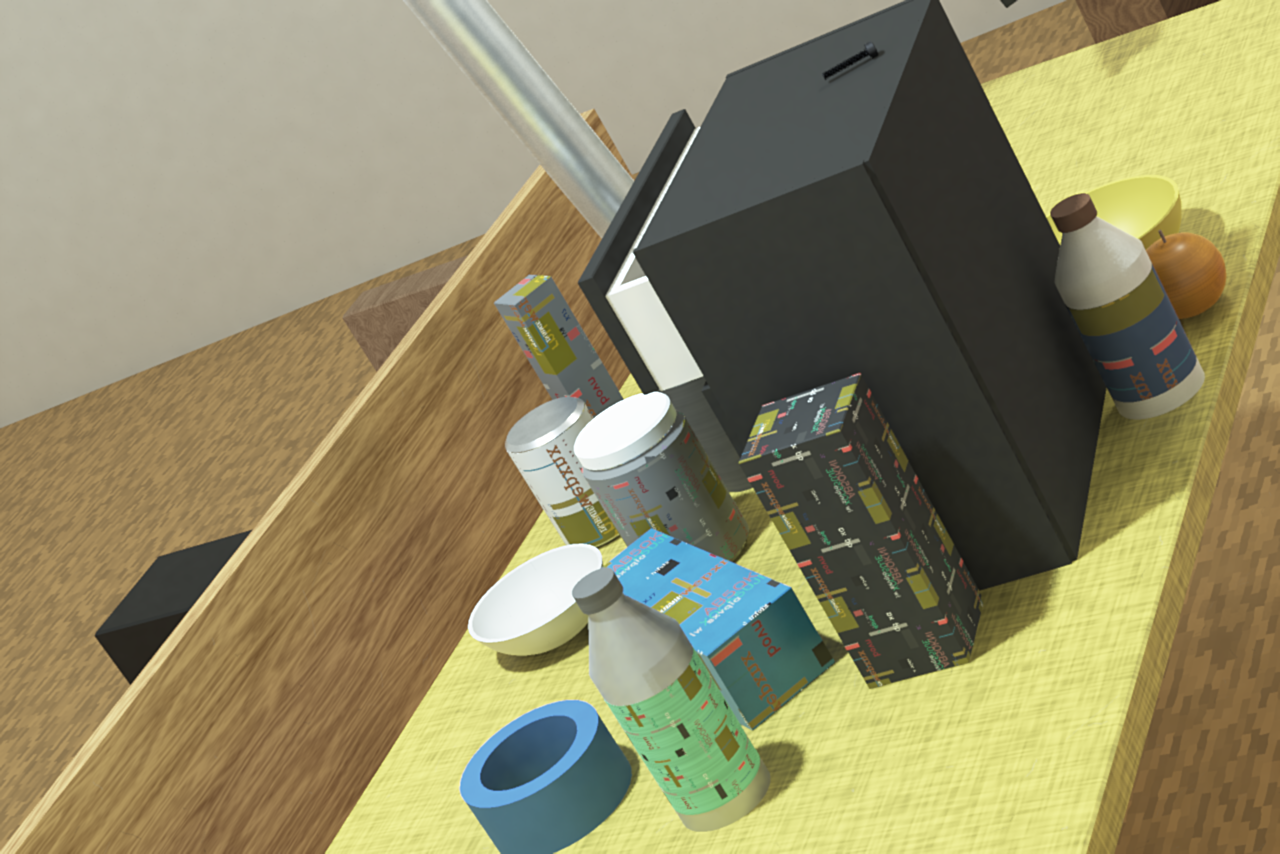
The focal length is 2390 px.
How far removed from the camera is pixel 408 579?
217.5 cm

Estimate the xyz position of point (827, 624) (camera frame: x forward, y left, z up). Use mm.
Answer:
(1669, -131, -138)

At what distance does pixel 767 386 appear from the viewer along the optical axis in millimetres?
1561

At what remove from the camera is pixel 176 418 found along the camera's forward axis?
221.95 inches

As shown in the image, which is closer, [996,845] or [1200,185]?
[996,845]

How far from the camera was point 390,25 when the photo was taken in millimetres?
5414

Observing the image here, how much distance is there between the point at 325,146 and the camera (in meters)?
5.63

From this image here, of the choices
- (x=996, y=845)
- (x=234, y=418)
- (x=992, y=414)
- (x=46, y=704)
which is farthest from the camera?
(x=234, y=418)

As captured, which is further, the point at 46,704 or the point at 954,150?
the point at 46,704

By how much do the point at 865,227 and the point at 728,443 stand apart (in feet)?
1.43

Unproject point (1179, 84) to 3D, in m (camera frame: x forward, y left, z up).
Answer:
(2.171, -0.490, 0.311)

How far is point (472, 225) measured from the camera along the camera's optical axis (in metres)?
5.64

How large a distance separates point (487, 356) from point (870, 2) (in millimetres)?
2933

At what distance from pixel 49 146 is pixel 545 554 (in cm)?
422.8

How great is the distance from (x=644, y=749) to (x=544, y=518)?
22.86 inches

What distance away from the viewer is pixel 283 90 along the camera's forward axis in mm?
5577

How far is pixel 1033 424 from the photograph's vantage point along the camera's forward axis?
1582 mm
